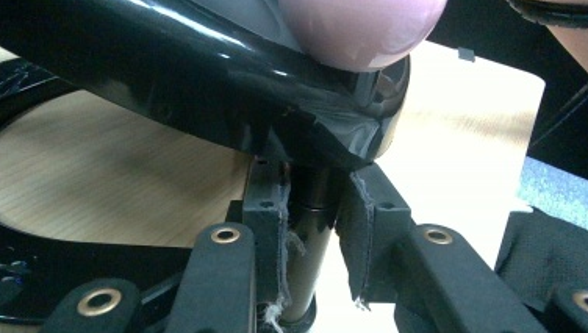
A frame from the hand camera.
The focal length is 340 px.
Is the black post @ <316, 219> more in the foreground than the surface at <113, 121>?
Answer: yes
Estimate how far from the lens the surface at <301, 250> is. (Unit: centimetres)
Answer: 10.2cm
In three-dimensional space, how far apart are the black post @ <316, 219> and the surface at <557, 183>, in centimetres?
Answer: 153.6cm
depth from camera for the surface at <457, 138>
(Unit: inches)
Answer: 11.4in
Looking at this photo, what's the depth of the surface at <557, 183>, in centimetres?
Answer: 128.9cm
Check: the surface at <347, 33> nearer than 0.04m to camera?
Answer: no
